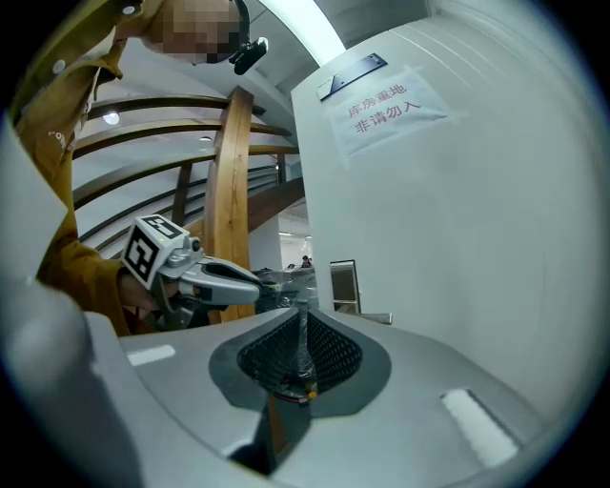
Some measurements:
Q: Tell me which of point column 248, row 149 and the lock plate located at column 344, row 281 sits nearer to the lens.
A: The lock plate located at column 344, row 281
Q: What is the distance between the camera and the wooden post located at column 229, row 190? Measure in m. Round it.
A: Approximately 0.56 m
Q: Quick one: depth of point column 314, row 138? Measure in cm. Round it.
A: Approximately 43 cm
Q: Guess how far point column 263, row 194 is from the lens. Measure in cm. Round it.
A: Approximately 94 cm
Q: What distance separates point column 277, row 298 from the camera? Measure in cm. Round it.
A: Approximately 101 cm
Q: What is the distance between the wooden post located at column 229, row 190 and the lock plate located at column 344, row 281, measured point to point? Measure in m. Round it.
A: Approximately 0.58 m
